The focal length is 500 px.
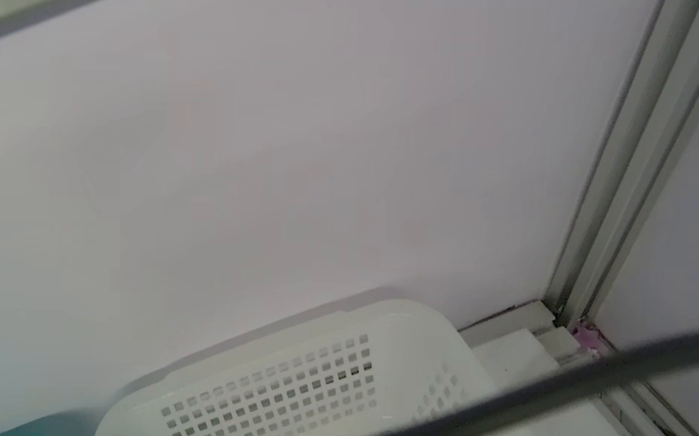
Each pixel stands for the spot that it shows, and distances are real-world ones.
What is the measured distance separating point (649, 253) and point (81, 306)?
16.69 inches

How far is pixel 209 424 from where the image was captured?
0.361m

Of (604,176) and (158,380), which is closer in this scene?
(158,380)

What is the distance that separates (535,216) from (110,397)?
0.356 metres

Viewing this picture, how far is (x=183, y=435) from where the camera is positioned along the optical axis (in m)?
0.355

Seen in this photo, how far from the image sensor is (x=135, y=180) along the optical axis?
0.810ft

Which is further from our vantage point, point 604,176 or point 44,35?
point 604,176

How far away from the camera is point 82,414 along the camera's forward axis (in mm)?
340

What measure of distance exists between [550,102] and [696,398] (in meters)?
0.263

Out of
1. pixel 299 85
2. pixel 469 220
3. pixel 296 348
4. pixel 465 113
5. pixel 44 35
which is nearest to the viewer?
pixel 44 35

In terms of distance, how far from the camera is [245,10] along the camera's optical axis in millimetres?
226

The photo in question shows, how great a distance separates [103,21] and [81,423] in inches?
11.67

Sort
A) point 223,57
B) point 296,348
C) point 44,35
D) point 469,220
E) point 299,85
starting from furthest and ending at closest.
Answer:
point 469,220
point 296,348
point 299,85
point 223,57
point 44,35

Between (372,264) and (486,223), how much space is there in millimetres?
93

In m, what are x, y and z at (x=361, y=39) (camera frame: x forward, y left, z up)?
(0.267, -0.002, 0.083)

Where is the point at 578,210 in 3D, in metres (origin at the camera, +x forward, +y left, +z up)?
(0.468, -0.171, 0.003)

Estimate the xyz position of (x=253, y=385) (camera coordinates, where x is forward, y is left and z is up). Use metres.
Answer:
(0.362, 0.073, -0.117)

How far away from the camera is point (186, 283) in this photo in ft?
1.015

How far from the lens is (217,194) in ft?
0.918

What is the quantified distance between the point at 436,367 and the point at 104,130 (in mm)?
271

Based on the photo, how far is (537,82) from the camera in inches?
13.78

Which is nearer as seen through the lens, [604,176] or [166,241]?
[166,241]

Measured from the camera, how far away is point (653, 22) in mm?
367
